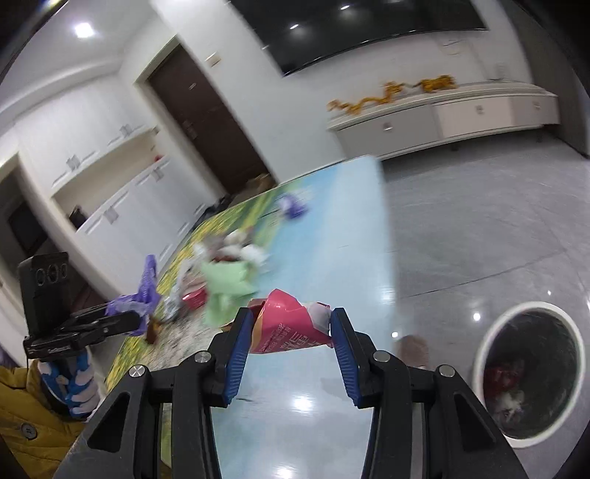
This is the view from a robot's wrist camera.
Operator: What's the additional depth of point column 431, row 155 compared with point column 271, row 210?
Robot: approx. 0.685 metres
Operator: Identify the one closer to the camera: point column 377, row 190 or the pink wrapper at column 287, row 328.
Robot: the pink wrapper at column 287, row 328
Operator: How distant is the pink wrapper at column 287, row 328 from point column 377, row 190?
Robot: approx. 0.288 metres
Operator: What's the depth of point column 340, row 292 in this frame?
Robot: approx. 0.230 metres
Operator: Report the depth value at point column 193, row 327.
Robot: approx. 0.317 metres
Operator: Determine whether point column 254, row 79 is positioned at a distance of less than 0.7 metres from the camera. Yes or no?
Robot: no
